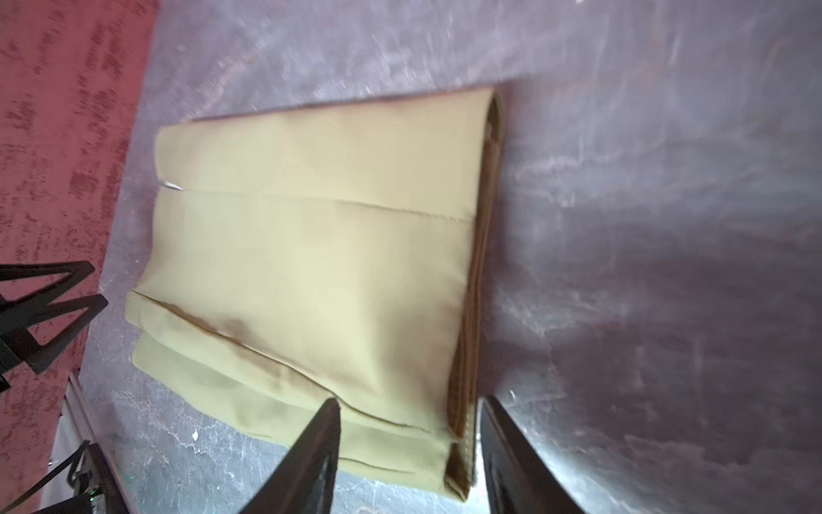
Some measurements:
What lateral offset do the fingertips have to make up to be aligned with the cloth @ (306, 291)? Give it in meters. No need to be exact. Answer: left 0.06m
